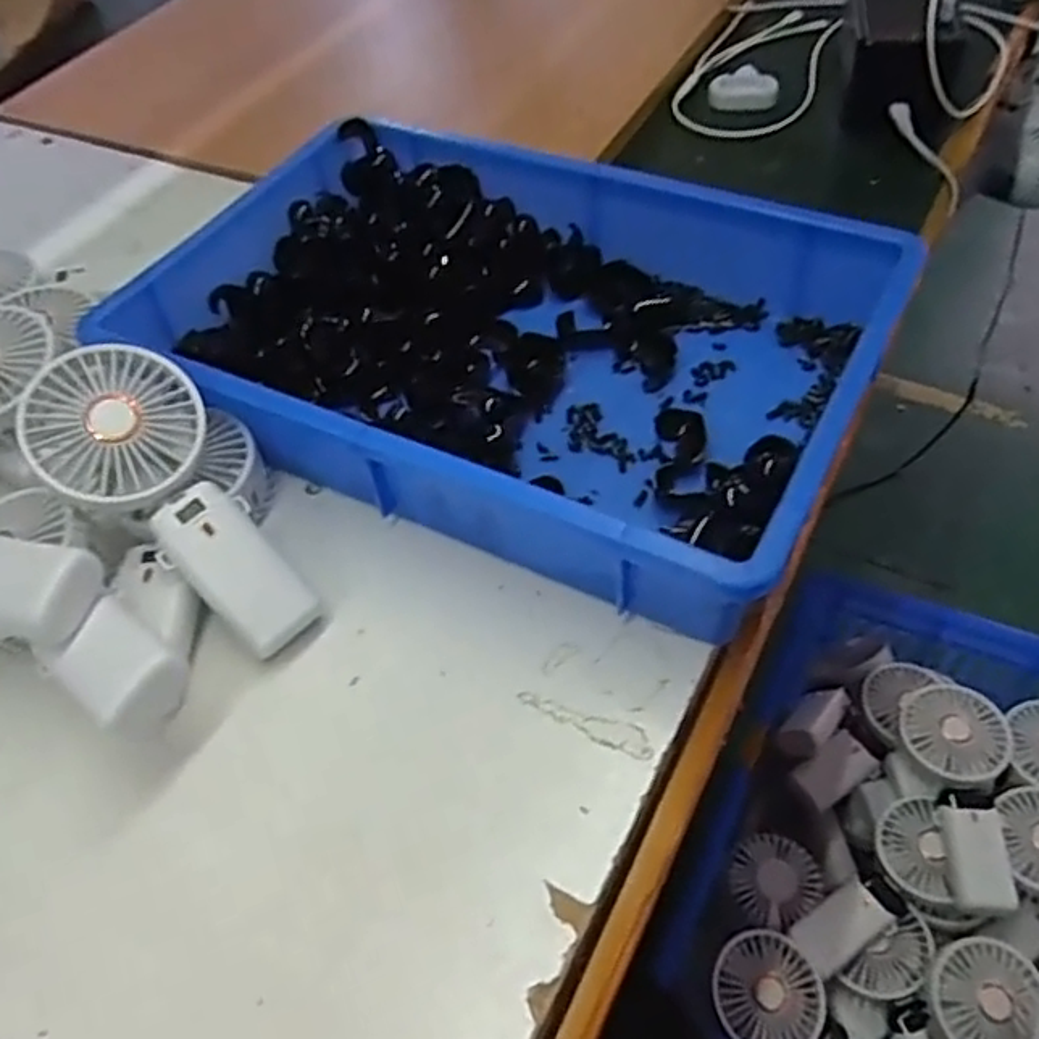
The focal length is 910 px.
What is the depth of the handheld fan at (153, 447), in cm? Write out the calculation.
Opposite edges: (33, 377), (321, 611)
Physical size ≈ 19.6 cm
Apparent size = √((321 - 33)² + (611 - 377)²) = 371 px
Depth = focal length × physical size / apparent size = 910 × 19.6 / 371 = 48.1 cm
